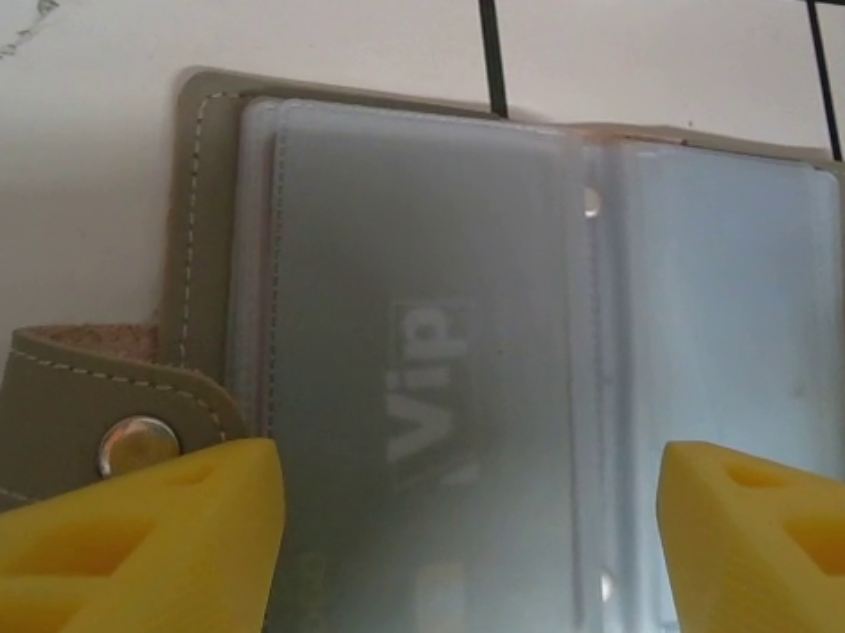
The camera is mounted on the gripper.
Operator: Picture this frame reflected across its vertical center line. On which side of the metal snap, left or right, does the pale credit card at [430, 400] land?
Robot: Left
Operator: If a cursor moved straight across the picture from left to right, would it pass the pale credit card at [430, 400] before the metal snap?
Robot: No
